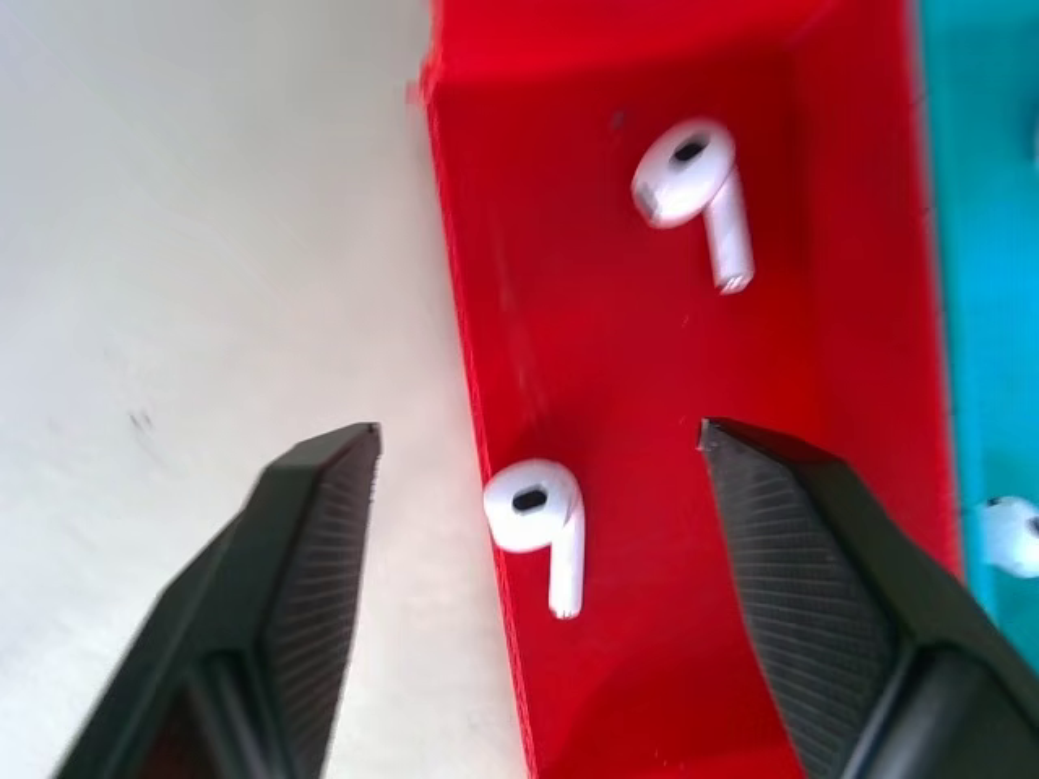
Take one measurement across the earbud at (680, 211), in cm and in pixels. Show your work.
Real size ≈ 1.9 cm
Edge pixels: (646, 217), (742, 202)
Size in the image = √((742 − 646)² + (217 − 202)²) = 97 px
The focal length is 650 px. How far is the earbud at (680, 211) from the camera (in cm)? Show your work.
Distance from the camera = focal length × real size / size in the image = 650 × 1.9 / 97 = 12.7 cm
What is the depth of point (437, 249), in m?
0.133
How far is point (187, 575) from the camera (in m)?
0.066
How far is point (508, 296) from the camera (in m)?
0.132
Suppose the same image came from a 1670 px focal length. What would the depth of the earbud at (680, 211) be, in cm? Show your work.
Distance from the camera = focal length × real size / size in the image = 1670 × 1.9 / 97 = 32.7 cm
